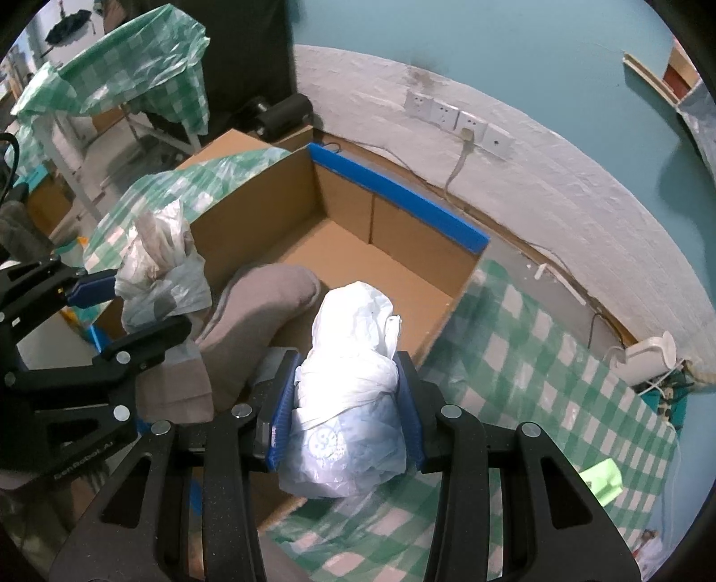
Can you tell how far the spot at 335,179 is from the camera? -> 29.8 centimeters
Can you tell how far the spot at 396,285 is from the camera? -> 31.6 centimeters
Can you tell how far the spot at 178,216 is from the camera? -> 12.3 centimeters
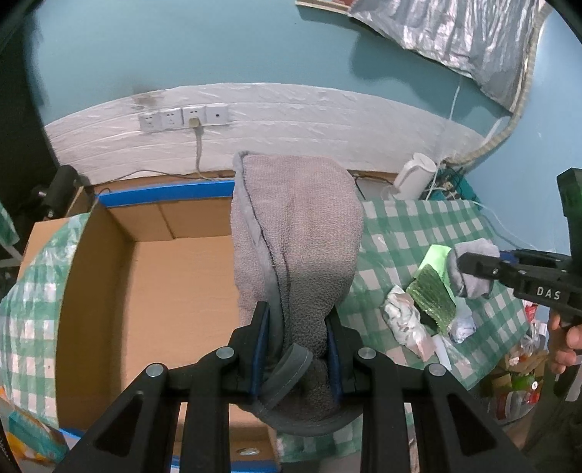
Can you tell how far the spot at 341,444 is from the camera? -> 19.6 centimeters
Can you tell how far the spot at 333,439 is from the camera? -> 20.1 centimeters
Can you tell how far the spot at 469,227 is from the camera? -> 48.0 centimeters
